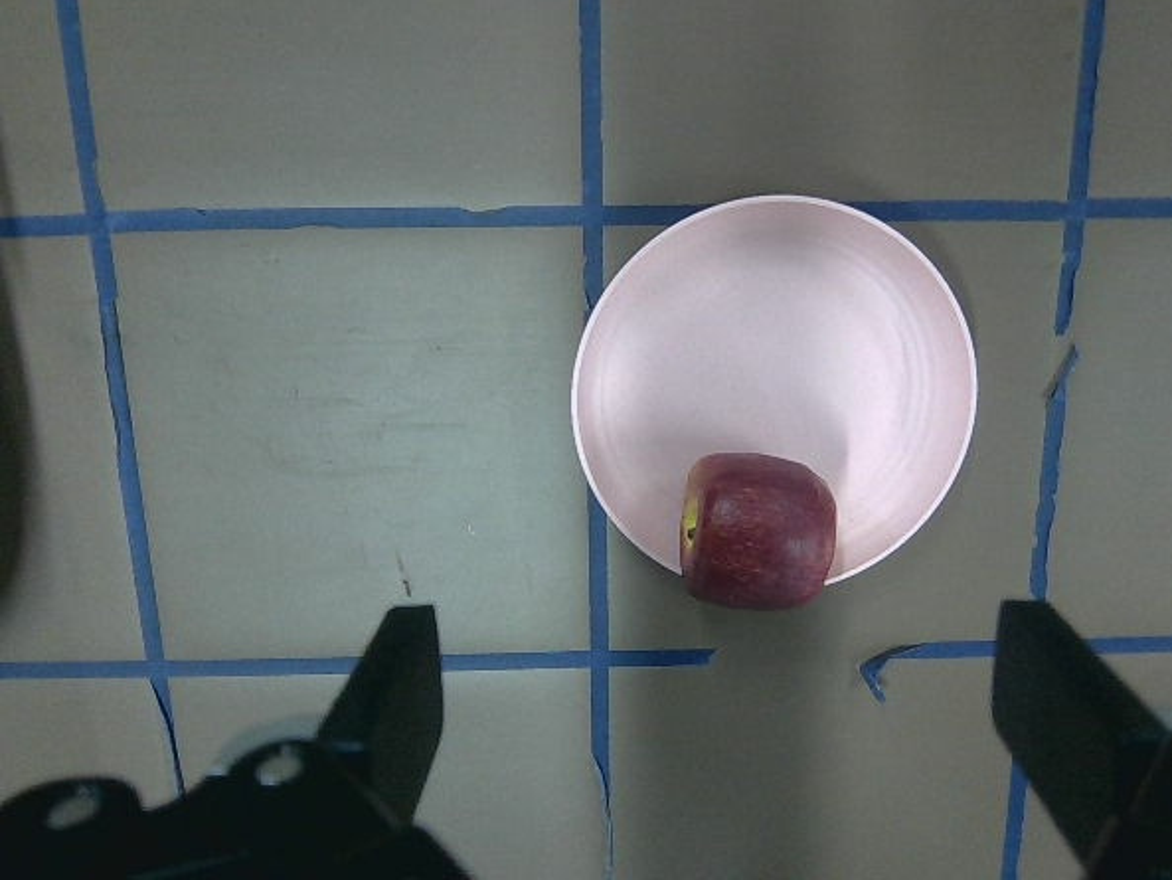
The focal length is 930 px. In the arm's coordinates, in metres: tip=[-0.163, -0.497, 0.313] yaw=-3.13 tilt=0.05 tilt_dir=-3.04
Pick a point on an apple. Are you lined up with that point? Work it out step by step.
Apple: at (755, 530)
Spot straight below the gripper: (653, 354)
Error right in the image ≈ 0.041 m
Error up in the image ≈ -0.068 m
Image right, in the arm's axes = (cos(yaw), sin(yaw)) = (cos(-3.13), sin(-3.13)) = (-1.000, -0.012)
Image up, in the arm's axes = (-sin(yaw), cos(yaw)) = (0.012, -1.000)
Move = error right × image right + error up × image up = 0.041 × (-1.000, -0.012) + (-0.068) × (0.012, -1.000) = (-0.042, 0.068) m
Goal = tip + move = (-0.163, -0.497) + (-0.042, 0.068) = (-0.205, -0.429) m
Distance to move = √((-0.042)² + 0.068²) = 0.080 m
Lined up (within 0.02 m)? 0.080 ≥ 0.02, so no
